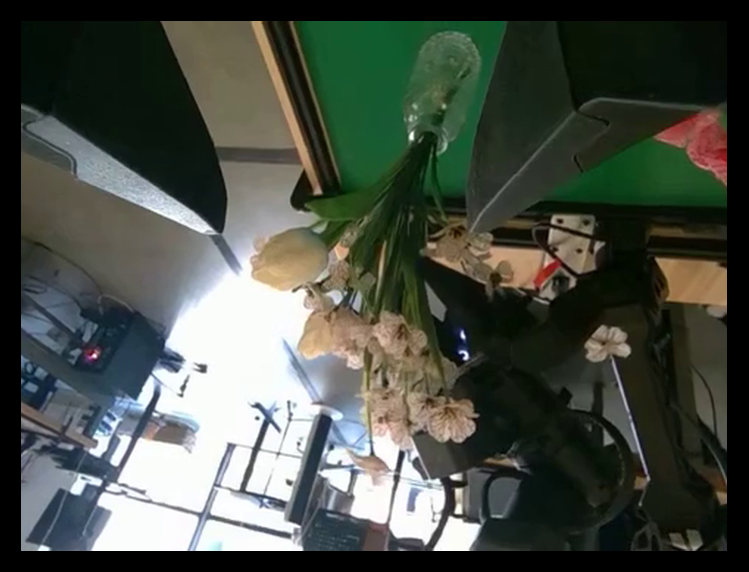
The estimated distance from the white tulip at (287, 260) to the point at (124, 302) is three hundred thirty-seven centimetres.
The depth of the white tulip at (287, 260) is twenty-seven centimetres.
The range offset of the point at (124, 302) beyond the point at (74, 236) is fifty-eight centimetres.
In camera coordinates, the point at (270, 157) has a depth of one hundred eighty-one centimetres.
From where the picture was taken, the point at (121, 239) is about two hundred fifty-six centimetres away.
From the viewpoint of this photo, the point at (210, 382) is four hundred twelve centimetres away.
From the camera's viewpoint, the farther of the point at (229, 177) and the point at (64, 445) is the point at (64, 445).
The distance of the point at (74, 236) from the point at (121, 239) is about thirty-two centimetres.
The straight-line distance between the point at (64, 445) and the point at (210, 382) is one hundred thirteen centimetres.
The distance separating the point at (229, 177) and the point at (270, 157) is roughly twenty-five centimetres.
